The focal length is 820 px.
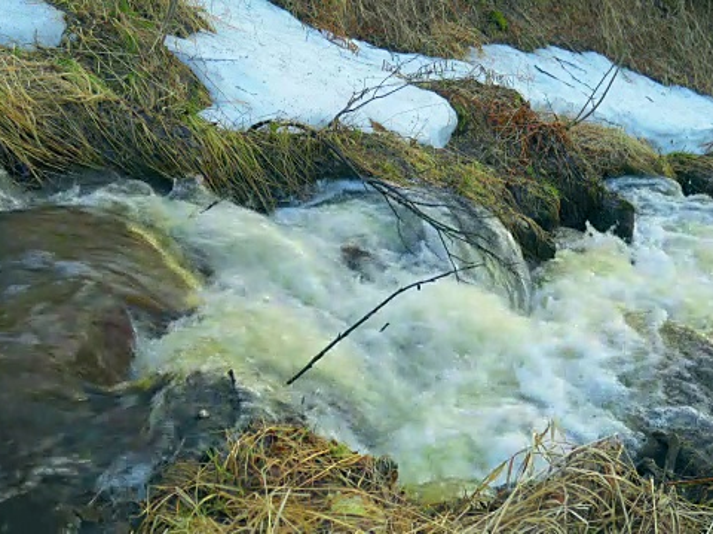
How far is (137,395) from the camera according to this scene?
115 inches

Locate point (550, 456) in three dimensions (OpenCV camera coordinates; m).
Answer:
(0.66, 0.65, 2.79)

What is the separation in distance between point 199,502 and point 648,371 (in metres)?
2.81

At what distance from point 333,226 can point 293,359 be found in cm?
134

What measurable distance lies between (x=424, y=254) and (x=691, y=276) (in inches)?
96.7

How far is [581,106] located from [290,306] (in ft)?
17.8

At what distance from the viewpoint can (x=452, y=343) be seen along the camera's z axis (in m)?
4.18

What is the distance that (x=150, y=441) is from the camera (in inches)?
107

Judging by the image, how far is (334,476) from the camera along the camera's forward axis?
279 cm

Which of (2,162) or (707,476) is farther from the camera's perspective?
(2,162)

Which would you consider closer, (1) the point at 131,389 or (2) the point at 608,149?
(1) the point at 131,389

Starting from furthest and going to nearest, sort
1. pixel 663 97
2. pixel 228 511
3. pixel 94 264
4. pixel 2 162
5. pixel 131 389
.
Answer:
pixel 663 97 → pixel 2 162 → pixel 94 264 → pixel 131 389 → pixel 228 511

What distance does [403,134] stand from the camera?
590 cm

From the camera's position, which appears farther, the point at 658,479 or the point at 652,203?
the point at 652,203

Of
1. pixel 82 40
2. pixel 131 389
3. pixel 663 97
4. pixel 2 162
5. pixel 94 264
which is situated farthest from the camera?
pixel 663 97

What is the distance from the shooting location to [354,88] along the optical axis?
606cm

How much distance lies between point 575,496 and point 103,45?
402cm

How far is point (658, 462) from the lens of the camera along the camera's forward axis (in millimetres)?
3344

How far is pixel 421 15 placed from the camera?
8455mm

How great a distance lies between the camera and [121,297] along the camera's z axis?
339cm

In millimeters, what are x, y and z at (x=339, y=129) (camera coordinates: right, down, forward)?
(-113, -912, 5423)

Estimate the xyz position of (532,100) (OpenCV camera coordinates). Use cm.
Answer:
(174, -165, 806)

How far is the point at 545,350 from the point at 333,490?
206 centimetres
